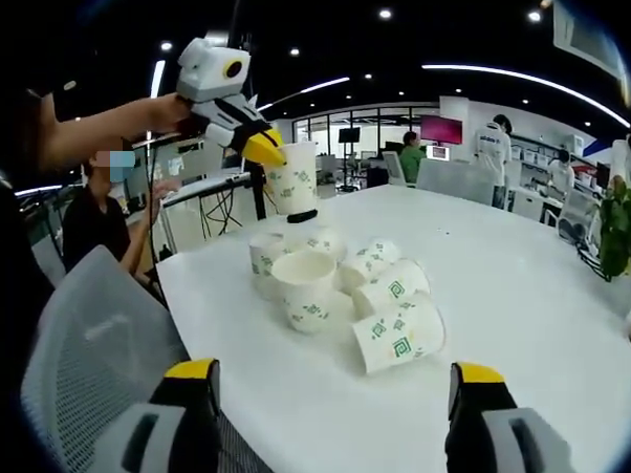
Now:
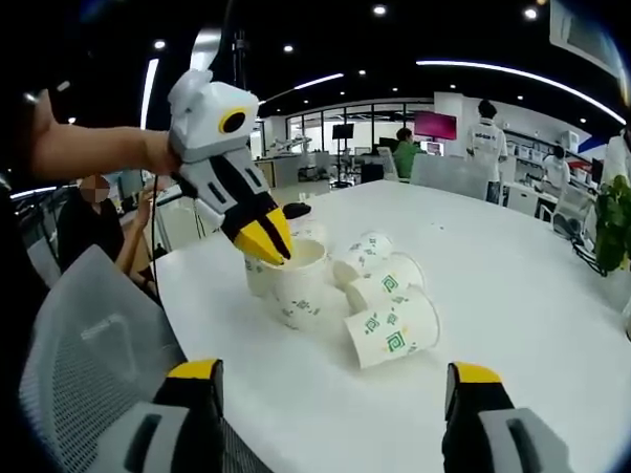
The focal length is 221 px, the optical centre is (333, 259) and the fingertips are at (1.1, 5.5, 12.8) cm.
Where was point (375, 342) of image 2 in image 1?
[382, 347]
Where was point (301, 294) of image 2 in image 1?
[310, 298]
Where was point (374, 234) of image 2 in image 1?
[381, 239]
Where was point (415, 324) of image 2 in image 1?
[421, 330]
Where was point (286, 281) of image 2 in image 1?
[295, 286]
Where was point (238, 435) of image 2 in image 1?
[242, 437]
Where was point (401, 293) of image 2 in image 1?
[408, 299]
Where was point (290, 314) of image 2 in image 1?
[300, 319]
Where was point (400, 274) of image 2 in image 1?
[407, 280]
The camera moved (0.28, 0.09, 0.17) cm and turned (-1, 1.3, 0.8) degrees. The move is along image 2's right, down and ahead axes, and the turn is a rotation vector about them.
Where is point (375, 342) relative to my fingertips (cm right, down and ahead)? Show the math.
Same point in image 1: (382, 347)
Lens distortion: small
Corrected for the turn = (382, 347) rotated by (1, -1.3, -0.8) degrees = (378, 342)
Shift in x = 378 - 375 = 3 px, too small to triangulate
Estimated depth ~ 18.7 cm
Right of the camera ~ 3.8 cm
Down from the camera ~ 7.5 cm
From the fingertips = (right, down, depth) - fingertips = (3.8, 7.5, 18.7) - (1.1, 5.5, 12.8) = (2.7, 2.0, 5.9) cm
Would closing now pinch that exact spot? no
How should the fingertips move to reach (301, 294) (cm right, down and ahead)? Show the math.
Same point in image 1: (310, 298)
Lens distortion: small
Corrected for the turn = (310, 298) rotated by (1, -1.3, -0.8) degrees = (306, 294)
Shift in x = 306 - 301 = 5 px, too small to triangulate
Estimated depth ~ 23.1 cm
Right of the camera = (x - centre x) * depth / focal length = (301 - 333) * 23.1 / 221 = -3.3 cm
Down from the camera = (y - centre y) * depth / focal length = (294 - 259) * 23.1 / 221 = 3.7 cm
From the fingertips = (right, down, depth) - fingertips = (-3.3, 3.7, 23.1) - (1.1, 5.5, 12.8) = (-4.4, -1.8, 10.3) cm
Would closing now pinch that exact spot? no
